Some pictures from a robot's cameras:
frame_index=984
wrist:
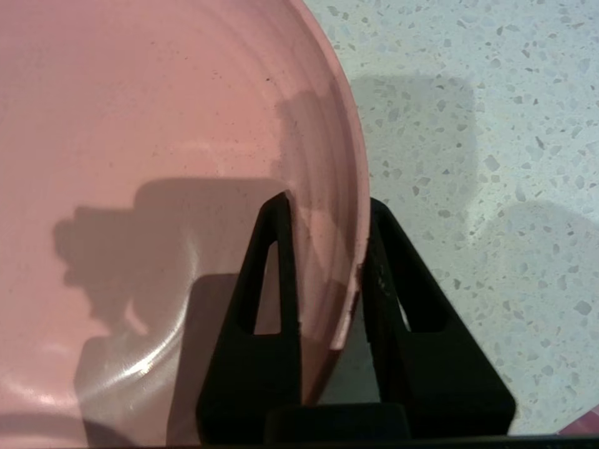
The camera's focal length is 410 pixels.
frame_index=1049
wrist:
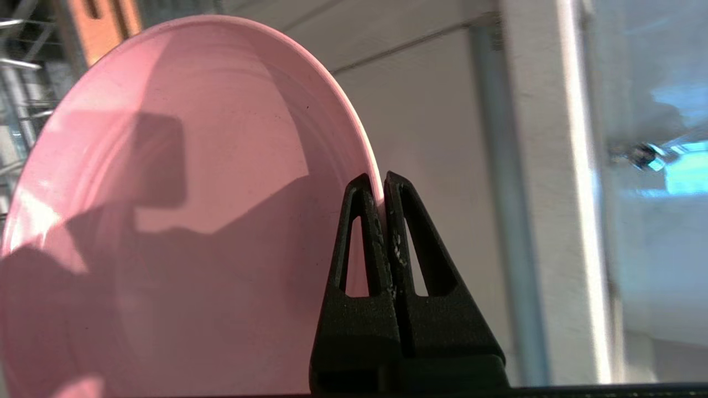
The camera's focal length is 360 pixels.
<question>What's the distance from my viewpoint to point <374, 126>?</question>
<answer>approximately 36 centimeters</answer>
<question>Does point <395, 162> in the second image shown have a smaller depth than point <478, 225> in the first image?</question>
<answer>no</answer>
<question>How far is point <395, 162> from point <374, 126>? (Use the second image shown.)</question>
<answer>approximately 4 centimeters</answer>
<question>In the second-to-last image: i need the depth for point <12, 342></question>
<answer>approximately 14 centimeters</answer>
